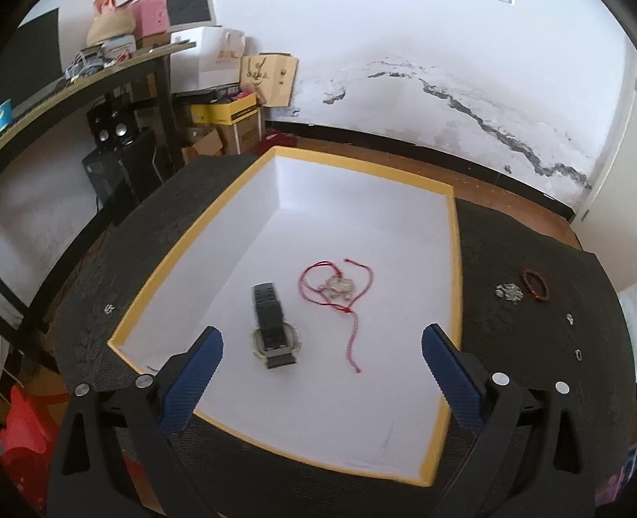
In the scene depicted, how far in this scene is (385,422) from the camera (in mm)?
204

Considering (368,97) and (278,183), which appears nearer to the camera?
(278,183)

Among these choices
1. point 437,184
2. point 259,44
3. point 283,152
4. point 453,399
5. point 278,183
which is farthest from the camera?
point 259,44

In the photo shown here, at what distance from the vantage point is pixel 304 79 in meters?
1.274

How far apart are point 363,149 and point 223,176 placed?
127.0 cm

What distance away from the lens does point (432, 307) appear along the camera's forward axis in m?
0.288

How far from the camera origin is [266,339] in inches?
7.99

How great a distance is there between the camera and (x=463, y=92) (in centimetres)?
104.9

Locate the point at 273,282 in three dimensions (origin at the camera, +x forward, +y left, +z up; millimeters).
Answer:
(306, 55, -28)

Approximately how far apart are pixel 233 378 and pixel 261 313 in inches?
3.37

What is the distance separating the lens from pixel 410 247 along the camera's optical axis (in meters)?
0.349

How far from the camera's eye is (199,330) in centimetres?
25.8

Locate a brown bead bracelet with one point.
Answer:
(535, 284)

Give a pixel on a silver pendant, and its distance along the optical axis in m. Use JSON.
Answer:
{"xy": [337, 287], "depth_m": 0.300}

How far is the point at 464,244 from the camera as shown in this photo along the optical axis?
36.6 cm

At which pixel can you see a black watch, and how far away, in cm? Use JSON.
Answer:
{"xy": [271, 325], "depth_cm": 20.7}

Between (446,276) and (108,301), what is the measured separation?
0.486 meters

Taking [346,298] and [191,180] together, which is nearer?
[346,298]

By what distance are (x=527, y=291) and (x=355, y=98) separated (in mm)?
1430

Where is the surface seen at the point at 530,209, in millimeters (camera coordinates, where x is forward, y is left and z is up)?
(1250, -1444, 330)
